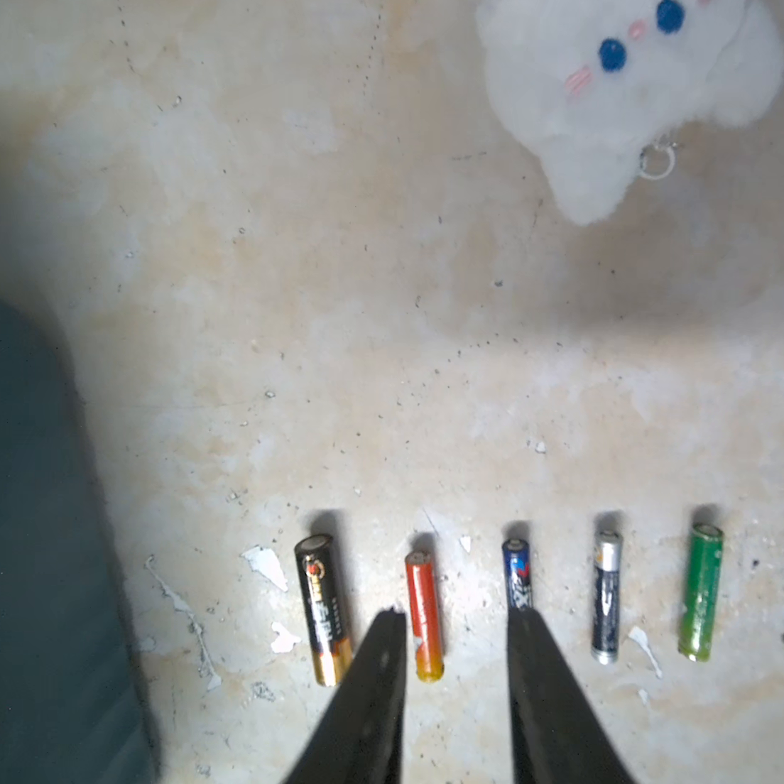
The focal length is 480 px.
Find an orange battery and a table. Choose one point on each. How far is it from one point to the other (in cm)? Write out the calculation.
Orange battery: pixel (425, 616), depth ≈ 17.0 cm
Table: pixel (476, 318), depth ≈ 16.6 cm
Difference across the image ≈ 10.0 cm
Depth difference = 17.0 − 16.6 = 0.4 cm
Straight-line distance = √(difference across the image² + depth difference²) = √(10.0² + 0.4²) = 10.0 cm
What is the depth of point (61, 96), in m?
0.171
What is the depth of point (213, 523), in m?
0.184
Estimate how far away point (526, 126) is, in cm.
13.4
